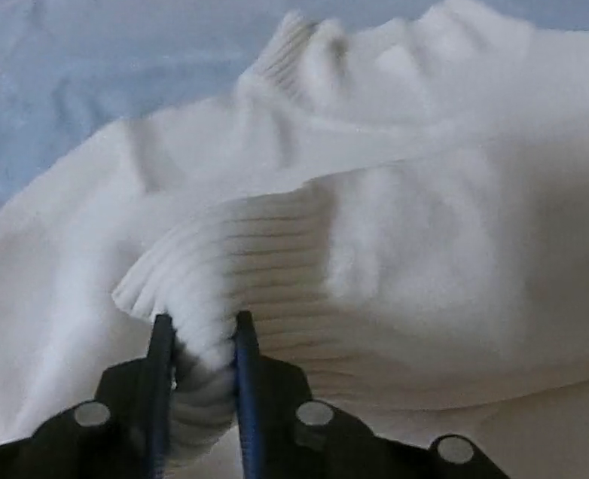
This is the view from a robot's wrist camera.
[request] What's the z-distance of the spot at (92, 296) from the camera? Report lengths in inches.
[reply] It's roughly 6 in from the lens.
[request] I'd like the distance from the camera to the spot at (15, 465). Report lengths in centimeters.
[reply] Depth: 6 cm.
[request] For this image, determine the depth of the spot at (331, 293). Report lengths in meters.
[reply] I'd estimate 0.14 m.
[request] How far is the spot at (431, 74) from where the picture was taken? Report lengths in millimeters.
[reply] Around 227 mm.
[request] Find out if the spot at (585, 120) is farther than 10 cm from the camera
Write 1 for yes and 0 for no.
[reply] 1
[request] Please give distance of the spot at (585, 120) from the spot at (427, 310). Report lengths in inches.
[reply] Somewhere around 7 in.
